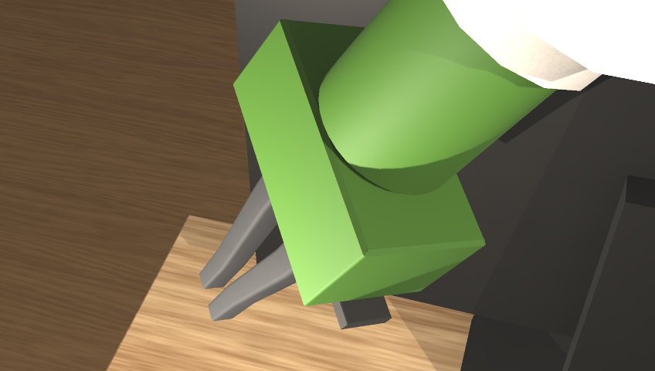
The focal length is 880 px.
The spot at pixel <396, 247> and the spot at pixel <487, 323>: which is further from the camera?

The spot at pixel <487, 323>.

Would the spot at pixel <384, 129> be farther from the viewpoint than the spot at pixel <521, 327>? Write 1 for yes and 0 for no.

0

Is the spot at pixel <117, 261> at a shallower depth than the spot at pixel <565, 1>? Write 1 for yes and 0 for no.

0

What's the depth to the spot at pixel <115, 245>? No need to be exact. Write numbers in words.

One thousand nine hundred forty-eight millimetres.

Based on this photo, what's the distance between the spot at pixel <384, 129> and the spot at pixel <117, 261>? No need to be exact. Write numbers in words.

One thousand six hundred ninety-six millimetres.

